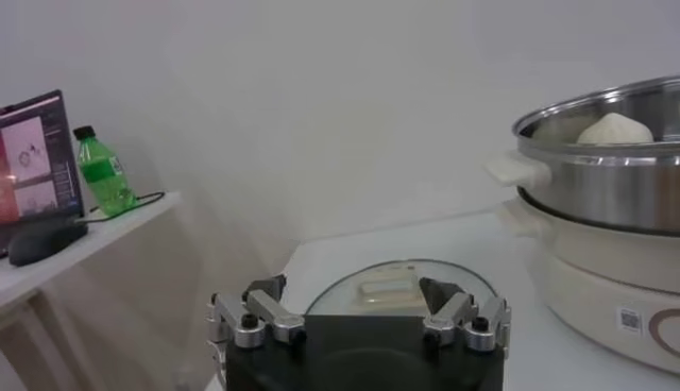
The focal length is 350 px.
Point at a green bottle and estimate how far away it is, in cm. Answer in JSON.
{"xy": [104, 169], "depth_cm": 62.3}
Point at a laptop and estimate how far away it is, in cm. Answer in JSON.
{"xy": [37, 154], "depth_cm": 71.2}
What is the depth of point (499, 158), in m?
0.395
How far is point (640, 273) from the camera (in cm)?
29.4
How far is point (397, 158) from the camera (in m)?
0.715
